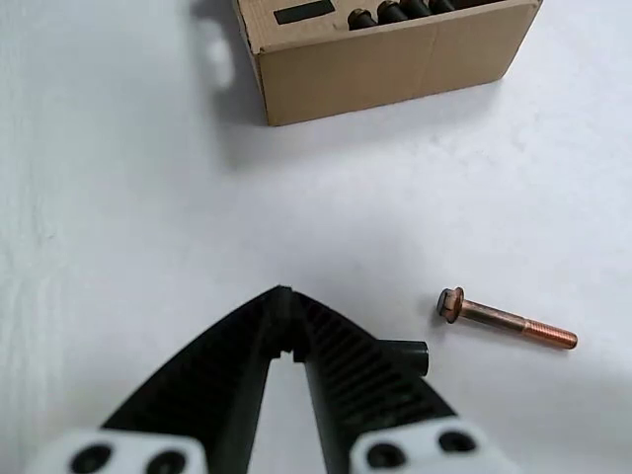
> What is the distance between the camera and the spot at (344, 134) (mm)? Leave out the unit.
321
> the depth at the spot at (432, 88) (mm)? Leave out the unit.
329
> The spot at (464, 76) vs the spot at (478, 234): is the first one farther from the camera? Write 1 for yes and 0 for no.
1
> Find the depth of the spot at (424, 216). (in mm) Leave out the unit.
286
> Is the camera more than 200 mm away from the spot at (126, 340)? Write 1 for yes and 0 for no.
1
